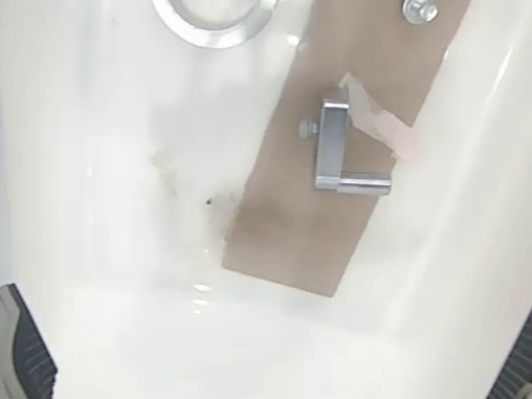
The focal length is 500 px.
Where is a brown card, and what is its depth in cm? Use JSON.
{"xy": [298, 218], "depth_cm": 24.4}
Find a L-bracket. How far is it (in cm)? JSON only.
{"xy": [337, 157], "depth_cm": 20.8}
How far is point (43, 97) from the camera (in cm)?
21.1
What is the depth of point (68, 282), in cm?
26.0
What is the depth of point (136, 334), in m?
0.28
